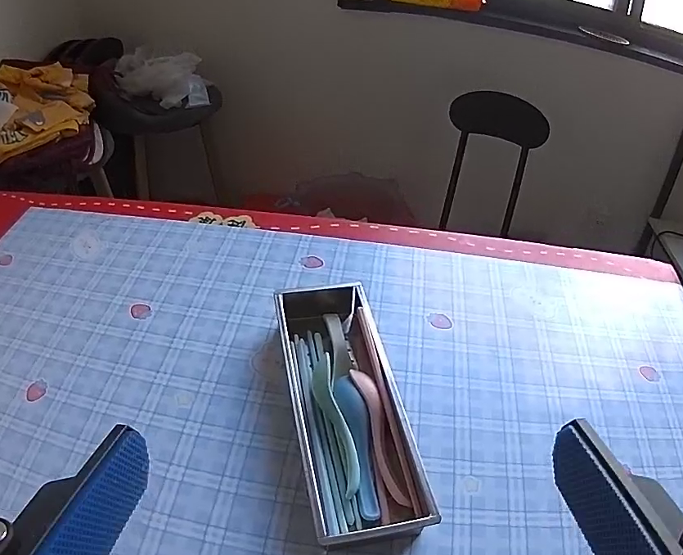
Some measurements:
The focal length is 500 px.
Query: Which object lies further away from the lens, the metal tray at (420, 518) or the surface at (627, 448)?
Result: surface at (627, 448)
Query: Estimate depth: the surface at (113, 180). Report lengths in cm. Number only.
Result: 114.0
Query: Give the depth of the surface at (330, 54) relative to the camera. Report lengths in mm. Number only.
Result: 1224
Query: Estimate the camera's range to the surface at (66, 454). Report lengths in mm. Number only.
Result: 411
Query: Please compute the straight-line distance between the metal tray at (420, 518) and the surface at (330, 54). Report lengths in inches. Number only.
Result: 45.8
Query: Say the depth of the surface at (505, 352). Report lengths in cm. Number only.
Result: 53.9
